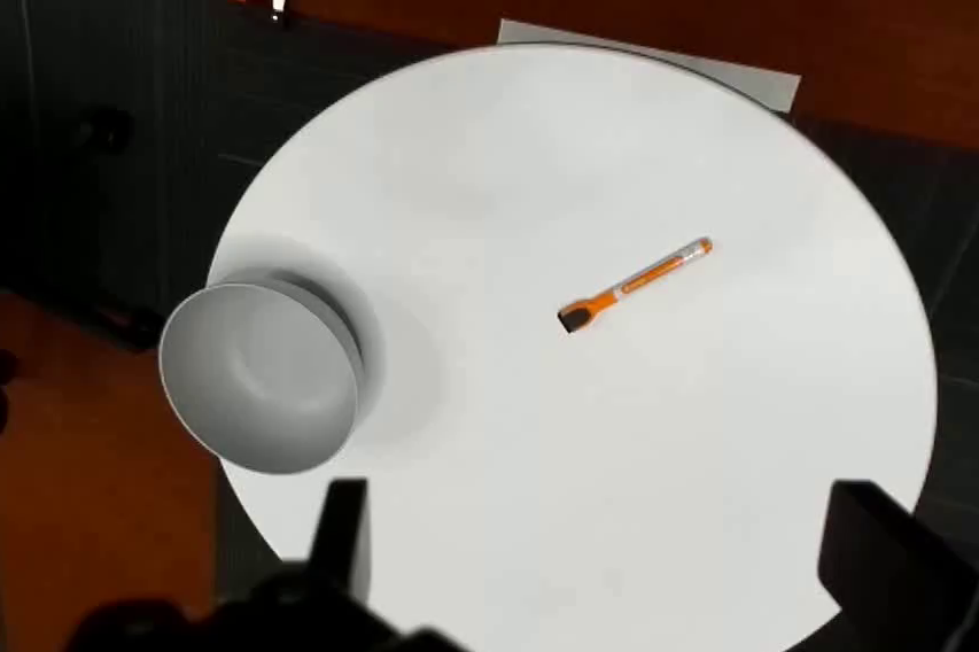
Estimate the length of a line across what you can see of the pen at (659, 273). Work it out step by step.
Actual size ≈ 12.0 cm
Edges: (562, 323), (712, 247)
Size in pixels = √((712 - 562)² + (323 - 247)²) = 168 px
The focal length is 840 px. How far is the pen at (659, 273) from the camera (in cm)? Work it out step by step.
Distance = focal length × actual size / size in pixels = 840 × 12.0 / 168 = 60.0 cm
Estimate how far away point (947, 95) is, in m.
1.082
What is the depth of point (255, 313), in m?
0.658
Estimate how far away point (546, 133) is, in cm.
58.6
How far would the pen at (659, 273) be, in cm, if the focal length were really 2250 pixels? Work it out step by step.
Distance = focal length × actual size / size in pixels = 2250 × 12.0 / 168 = 160.7 cm
